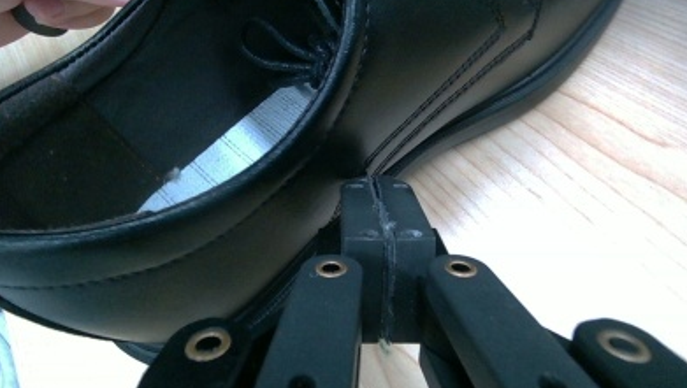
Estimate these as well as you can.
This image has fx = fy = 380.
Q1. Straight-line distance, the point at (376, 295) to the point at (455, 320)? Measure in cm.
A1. The distance is about 2.3 centimetres.

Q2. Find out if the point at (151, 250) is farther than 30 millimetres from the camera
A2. yes

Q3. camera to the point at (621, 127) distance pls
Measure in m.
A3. About 0.149 metres.

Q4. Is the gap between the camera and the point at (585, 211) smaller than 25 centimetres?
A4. yes

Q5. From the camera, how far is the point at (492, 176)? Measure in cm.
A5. 15.2 centimetres, roughly.

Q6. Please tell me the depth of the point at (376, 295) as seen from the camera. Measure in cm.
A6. Looks like 8.1 centimetres.

